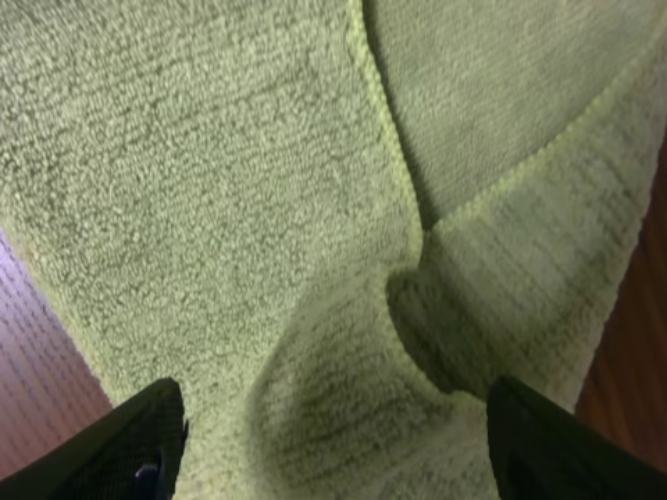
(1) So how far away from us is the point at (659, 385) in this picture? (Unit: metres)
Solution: About 0.151 metres.
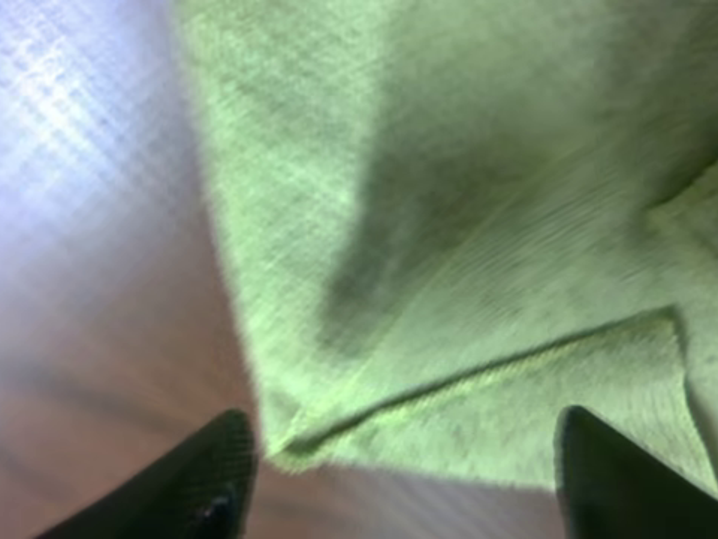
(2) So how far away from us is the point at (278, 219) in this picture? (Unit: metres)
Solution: About 0.120 metres.
